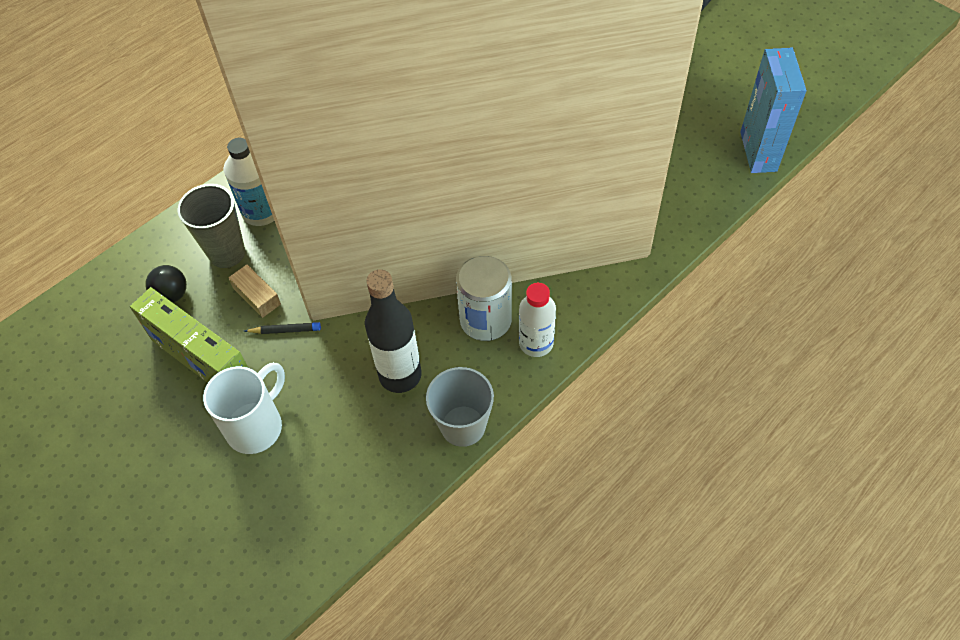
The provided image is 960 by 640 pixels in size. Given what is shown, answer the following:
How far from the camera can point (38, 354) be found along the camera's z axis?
132.5 cm

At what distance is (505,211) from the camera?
3.995 ft

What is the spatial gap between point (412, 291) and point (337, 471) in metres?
0.279

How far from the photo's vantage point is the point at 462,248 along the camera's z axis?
4.155ft

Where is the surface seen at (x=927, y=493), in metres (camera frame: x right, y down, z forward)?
(0.992, 0.385, 2.063)

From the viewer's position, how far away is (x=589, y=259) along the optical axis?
53.25 inches

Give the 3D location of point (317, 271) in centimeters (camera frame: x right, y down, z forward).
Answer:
(-21.7, -6.5, 124.3)

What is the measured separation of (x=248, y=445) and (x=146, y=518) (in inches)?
6.15

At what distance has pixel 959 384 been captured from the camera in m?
2.201

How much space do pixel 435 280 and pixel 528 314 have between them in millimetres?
168

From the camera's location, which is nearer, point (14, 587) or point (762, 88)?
point (14, 587)

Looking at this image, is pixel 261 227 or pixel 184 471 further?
pixel 261 227

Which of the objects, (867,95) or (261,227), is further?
(867,95)

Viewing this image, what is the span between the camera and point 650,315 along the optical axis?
7.645 feet

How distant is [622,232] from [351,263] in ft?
1.253

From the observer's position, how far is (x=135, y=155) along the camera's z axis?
2670mm

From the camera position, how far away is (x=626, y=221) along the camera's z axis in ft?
4.239
